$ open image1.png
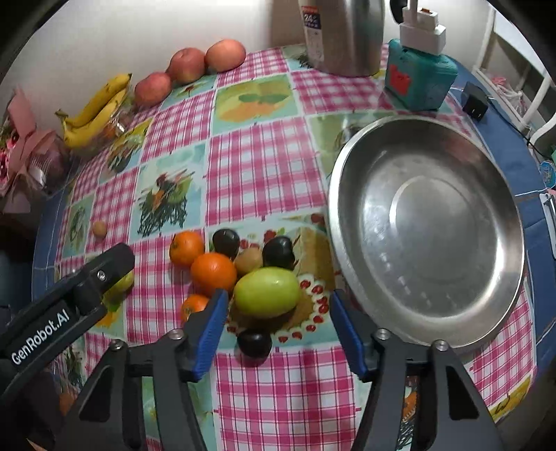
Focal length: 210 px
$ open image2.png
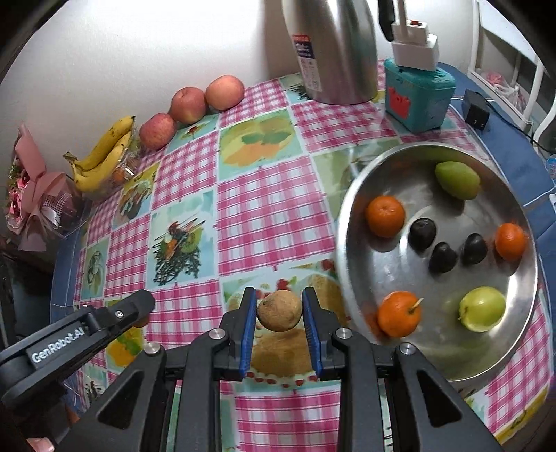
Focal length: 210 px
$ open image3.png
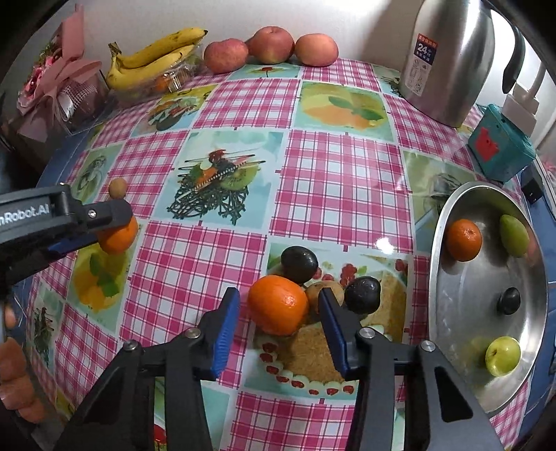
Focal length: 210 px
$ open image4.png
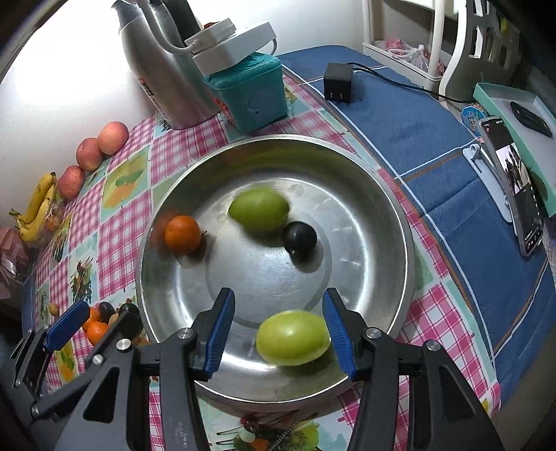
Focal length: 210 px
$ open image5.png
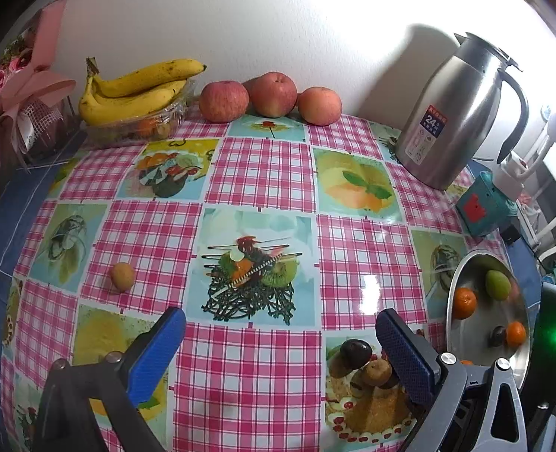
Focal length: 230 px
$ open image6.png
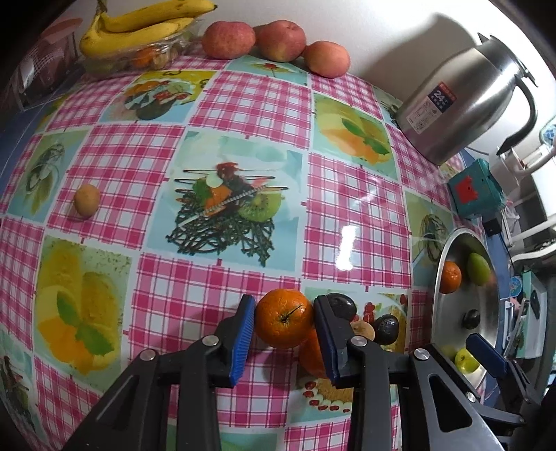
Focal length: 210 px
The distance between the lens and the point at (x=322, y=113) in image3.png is 21.4 centimetres.
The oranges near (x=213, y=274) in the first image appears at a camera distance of 15.9 centimetres.
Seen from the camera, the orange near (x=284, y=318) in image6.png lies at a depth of 11.0 centimetres.
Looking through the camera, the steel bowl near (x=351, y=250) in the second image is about 16.3 centimetres away.
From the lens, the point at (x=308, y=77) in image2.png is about 24.7 centimetres away.
